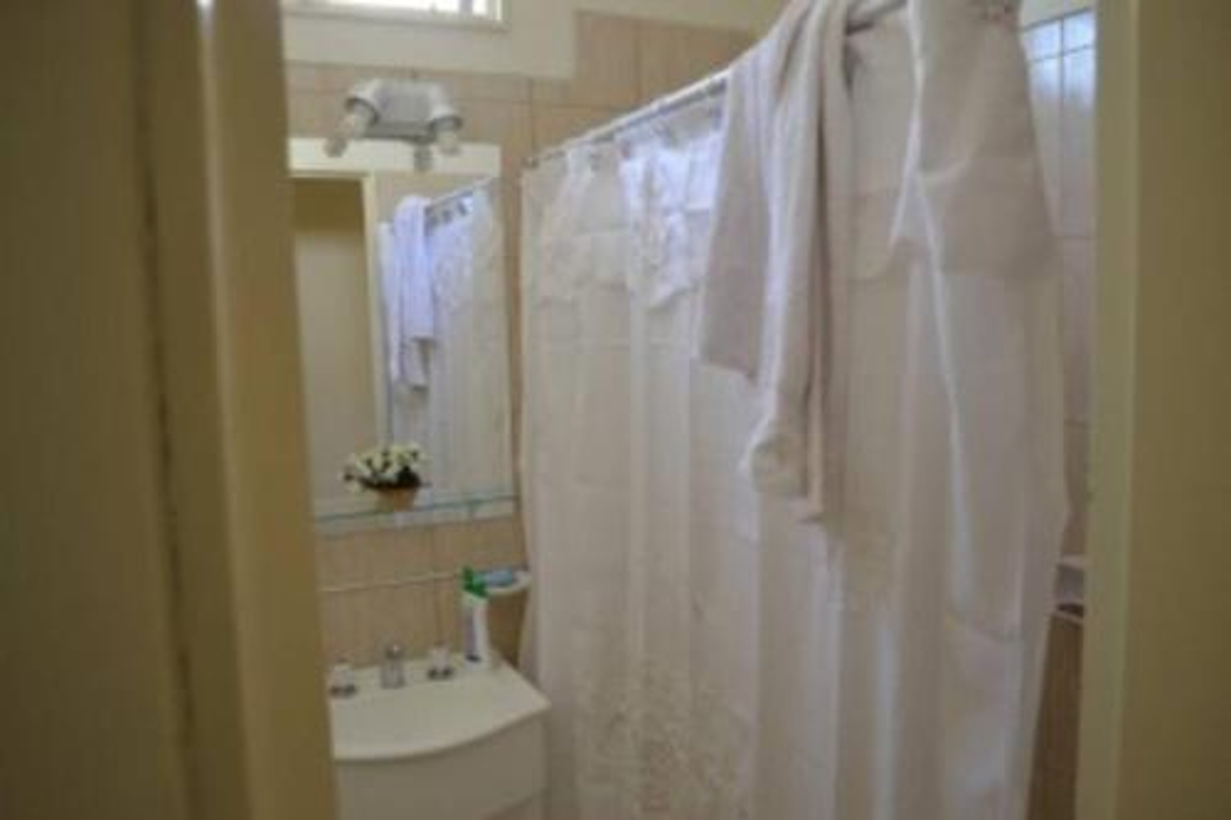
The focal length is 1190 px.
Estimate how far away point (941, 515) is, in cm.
143.8
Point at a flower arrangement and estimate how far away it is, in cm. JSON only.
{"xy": [385, 469], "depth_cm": 221.2}
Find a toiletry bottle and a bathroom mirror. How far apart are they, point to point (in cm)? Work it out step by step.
Toiletry bottle: pixel (476, 621), depth ~ 224.2 cm
Bathroom mirror: pixel (380, 316), depth ~ 223.3 cm
Offset across the image ~ 60.0 cm
Depth offset = 224.2 - 223.3 = 0.9 cm
Straight-line distance = sqrt(offset across the image**2 + depth offset**2) = sqrt(60.0**2 + 0.9**2) = 60.0 cm
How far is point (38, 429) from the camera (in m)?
0.848
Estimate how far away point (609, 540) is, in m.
2.128
